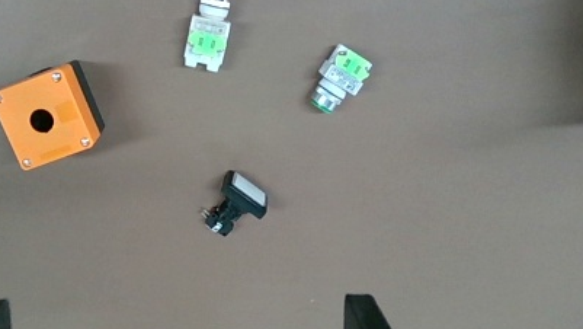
> How far to go forward till I'm level with the orange box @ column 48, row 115? [cm]
35.9 cm.
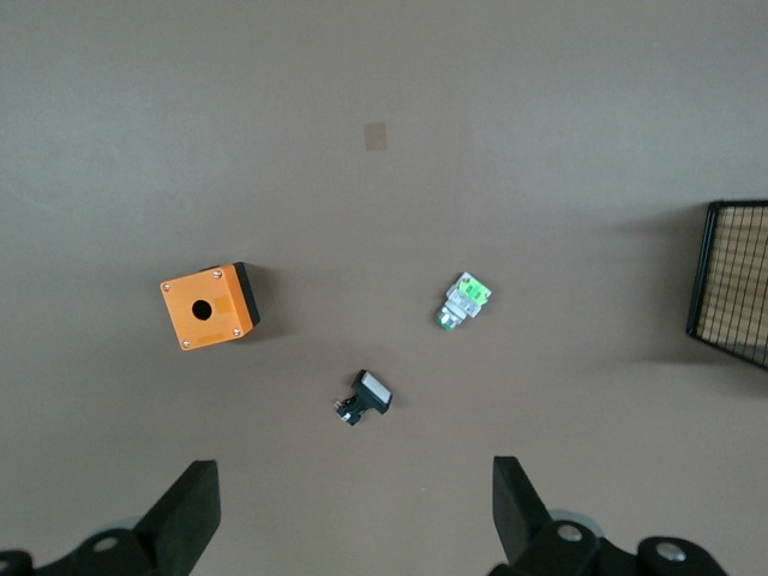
> How far to go forward till I'm level with the orange box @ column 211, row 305? [cm]
32.5 cm.
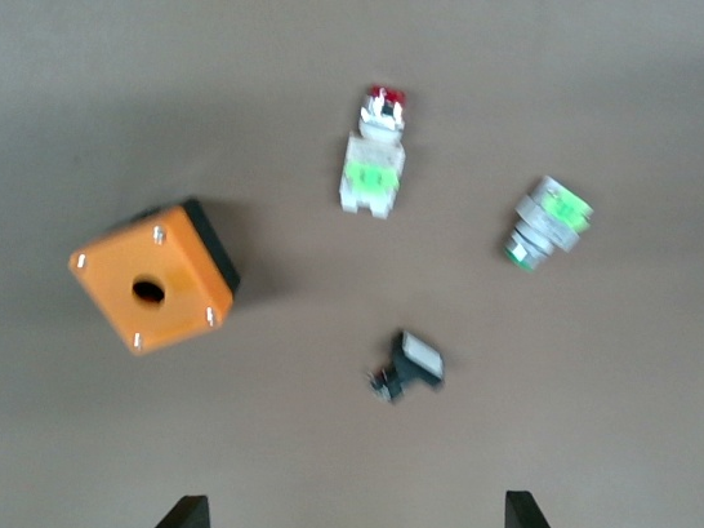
> How far to go forward till I'm level with the orange box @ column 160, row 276? [cm]
16.9 cm.
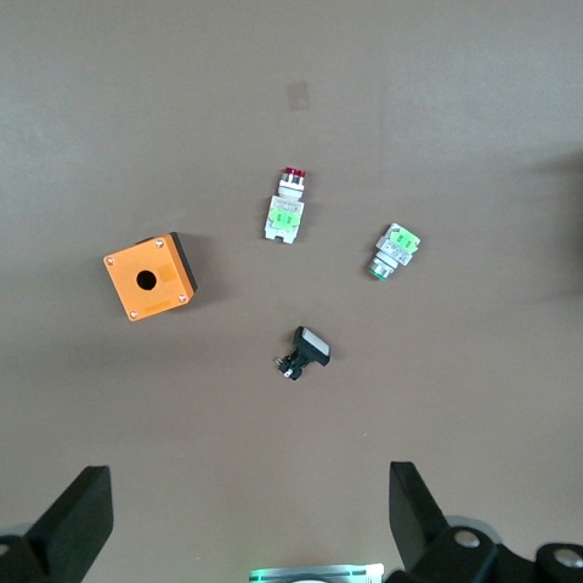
> How far to go forward till I'm level with the orange box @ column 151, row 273? [cm]
36.5 cm.
